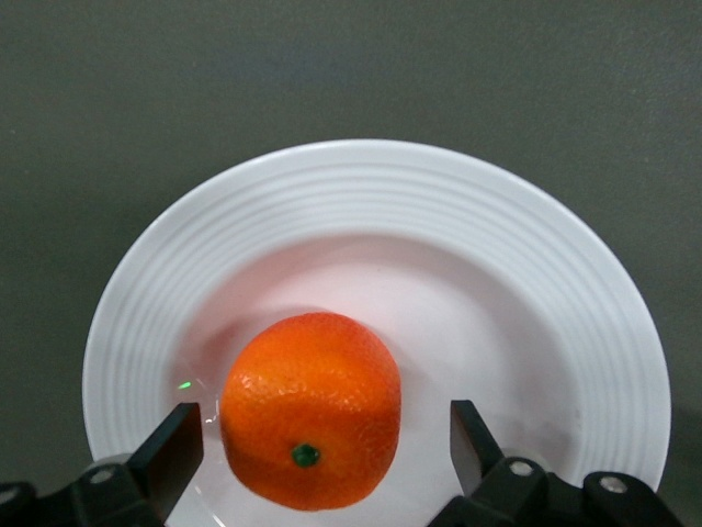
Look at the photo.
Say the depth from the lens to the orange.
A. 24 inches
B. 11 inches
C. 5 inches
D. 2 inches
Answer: C
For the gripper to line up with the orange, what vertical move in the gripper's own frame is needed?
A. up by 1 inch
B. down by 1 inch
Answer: A
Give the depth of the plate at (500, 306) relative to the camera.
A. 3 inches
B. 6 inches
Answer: B
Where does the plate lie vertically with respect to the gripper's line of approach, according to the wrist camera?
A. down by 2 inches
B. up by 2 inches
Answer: B
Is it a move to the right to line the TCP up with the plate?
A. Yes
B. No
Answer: A
